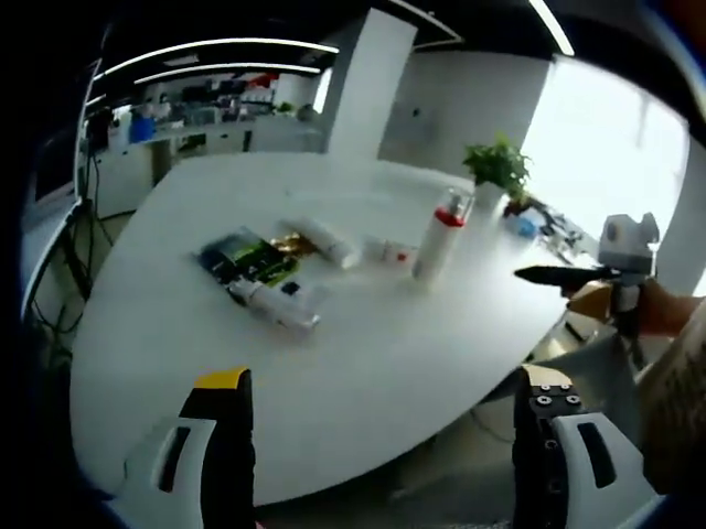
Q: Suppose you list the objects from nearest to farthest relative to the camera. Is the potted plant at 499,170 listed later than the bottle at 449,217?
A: Yes.
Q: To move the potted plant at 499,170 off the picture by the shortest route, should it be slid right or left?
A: Right.
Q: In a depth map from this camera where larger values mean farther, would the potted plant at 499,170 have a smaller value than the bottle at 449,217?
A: No.
